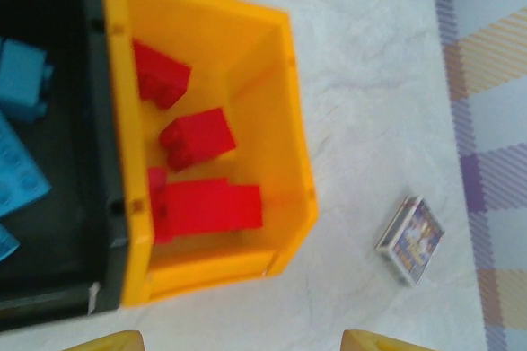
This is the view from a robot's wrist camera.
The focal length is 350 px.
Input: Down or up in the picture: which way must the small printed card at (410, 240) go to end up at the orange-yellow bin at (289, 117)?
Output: up
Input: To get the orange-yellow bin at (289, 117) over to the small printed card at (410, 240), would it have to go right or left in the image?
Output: right
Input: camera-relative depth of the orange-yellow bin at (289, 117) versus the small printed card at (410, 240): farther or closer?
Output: closer
